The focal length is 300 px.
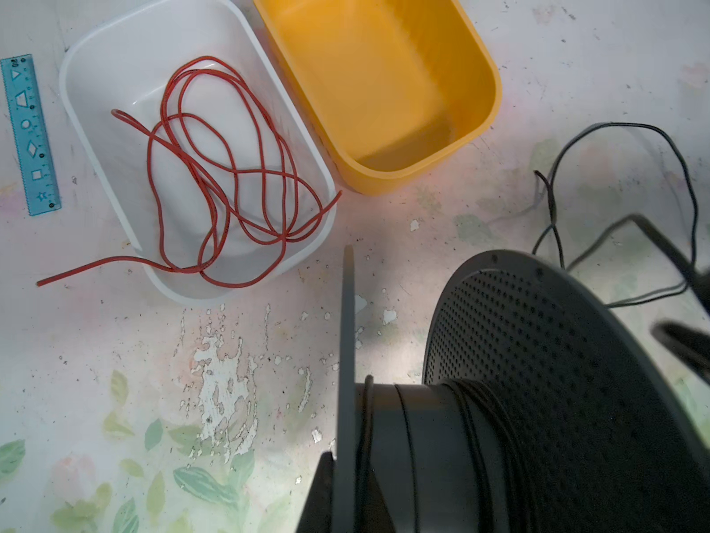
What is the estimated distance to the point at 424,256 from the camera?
321mm

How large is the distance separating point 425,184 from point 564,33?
0.246m

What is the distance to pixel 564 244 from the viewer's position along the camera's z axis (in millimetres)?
340

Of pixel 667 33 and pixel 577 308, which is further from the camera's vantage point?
pixel 667 33

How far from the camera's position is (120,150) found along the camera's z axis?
0.924 feet

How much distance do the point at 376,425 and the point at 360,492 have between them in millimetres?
46

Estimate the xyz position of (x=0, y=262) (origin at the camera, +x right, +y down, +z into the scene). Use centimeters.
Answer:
(-34.7, -0.5, 27.7)

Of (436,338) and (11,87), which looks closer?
(436,338)

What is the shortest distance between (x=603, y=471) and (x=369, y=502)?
0.195ft

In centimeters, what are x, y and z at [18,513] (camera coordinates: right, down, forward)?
(-30.9, 21.0, 24.1)

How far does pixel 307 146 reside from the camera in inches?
10.27

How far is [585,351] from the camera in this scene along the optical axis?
82 mm

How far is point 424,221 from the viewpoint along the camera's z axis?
1.074 ft

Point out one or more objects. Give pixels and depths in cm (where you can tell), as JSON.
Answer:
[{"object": "thin black cable", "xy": [479, 439]}, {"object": "yellow tub", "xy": [489, 105], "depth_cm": 28.6}, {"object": "white tub", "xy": [74, 69], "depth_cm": 25.5}]

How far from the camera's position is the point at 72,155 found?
302 millimetres

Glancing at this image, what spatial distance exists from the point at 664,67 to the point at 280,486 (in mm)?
611

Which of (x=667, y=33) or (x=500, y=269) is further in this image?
(x=667, y=33)

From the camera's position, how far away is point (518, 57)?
373 mm
